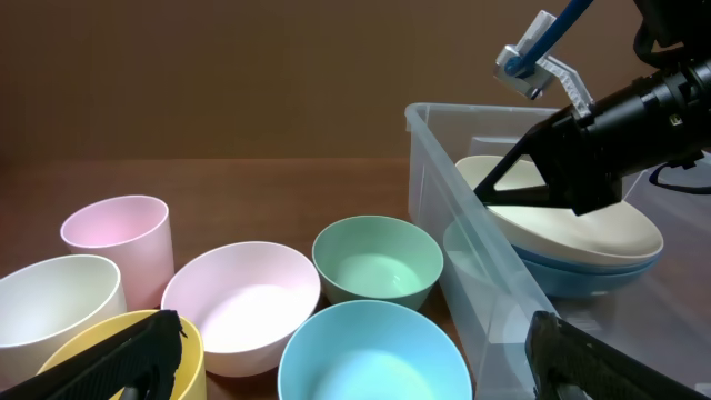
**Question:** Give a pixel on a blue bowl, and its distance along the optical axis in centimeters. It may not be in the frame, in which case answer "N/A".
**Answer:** 622,270, 29.0 cm

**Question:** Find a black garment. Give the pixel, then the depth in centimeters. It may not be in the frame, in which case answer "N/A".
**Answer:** N/A

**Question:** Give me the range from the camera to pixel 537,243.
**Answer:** 29.7 cm

